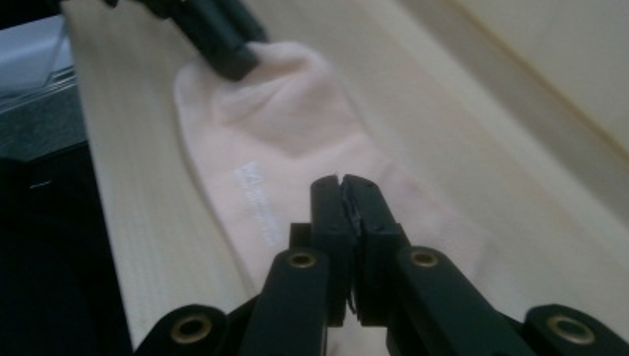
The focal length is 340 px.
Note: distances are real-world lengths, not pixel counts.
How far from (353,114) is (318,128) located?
21 mm

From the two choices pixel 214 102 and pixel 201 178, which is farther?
pixel 214 102

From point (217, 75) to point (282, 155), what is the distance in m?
0.07

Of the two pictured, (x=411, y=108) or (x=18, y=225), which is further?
(x=18, y=225)

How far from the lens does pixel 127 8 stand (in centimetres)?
23.9

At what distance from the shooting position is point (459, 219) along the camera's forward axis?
0.503 ft

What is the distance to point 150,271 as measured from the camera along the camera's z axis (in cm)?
14.7

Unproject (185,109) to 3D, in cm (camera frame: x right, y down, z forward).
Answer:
(-7.2, -3.8, 19.1)

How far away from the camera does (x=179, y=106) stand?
193mm

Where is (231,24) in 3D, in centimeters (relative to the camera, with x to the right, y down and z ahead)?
(-4.7, -8.7, 19.5)

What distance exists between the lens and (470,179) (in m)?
0.16

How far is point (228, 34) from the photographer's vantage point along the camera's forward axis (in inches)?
7.53

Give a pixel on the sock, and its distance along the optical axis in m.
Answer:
(275, 125), 0.183 m

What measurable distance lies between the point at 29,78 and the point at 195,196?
1.23 metres

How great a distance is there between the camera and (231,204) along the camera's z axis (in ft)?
0.53

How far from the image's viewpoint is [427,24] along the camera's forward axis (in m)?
0.22

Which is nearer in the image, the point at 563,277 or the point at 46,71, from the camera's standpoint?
the point at 563,277
